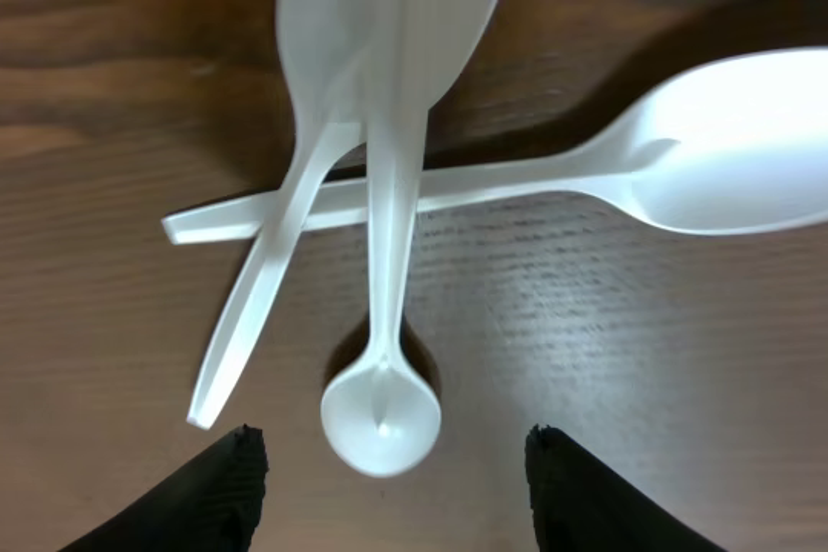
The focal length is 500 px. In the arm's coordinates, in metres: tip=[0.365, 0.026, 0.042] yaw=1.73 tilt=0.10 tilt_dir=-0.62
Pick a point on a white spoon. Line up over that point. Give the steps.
White spoon: at (765, 115)
Going straight down, the gripper lands at: (396, 328)
Error right in the picture ≈ 0.071 m
Error up in the picture ≈ 0.056 m
Picture right, in the arm's axes = (cos(yaw), sin(yaw)) = (cos(1.73), sin(1.73)) = (-0.159, 0.987)
Picture up, in the arm's axes = (-sin(yaw), cos(yaw)) = (-0.987, -0.159)
Move = error right × picture right + error up × picture up = 0.071 × (-0.159, 0.987) + 0.056 × (-0.987, -0.159) = (-0.067, 0.061) m
Goal = tip + move = (0.365, 0.026) + (-0.067, 0.061) = (0.298, 0.087) m
Length of the move = √((-0.067)² + 0.061²) = 0.091 m
Lined up already (within 0.02 m)? 0.091 ≥ 0.02, so no
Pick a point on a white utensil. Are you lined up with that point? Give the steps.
White utensil: at (381, 408)
Going straight down, the gripper lands at: (396, 328)
Error right in the picture ≈ -0.003 m
Error up in the picture ≈ -0.028 m
Picture right, in the arm's axes = (cos(yaw), sin(yaw)) = (cos(1.73), sin(1.73)) = (-0.159, 0.987)
Picture up, in the arm's axes = (-sin(yaw), cos(yaw)) = (-0.987, -0.159)
Move = error right × picture right + error up × picture up = -0.003 × (-0.159, 0.987) + (-0.028) × (-0.987, -0.159) = (0.028, 0.001) m
Goal = tip + move = (0.365, 0.026) + (0.028, 0.001) = (0.393, 0.027) m
Length of the move = √(0.028² + 0.001²) = 0.028 m
Lined up (within 0.02 m)? 0.028 ≥ 0.02, so no
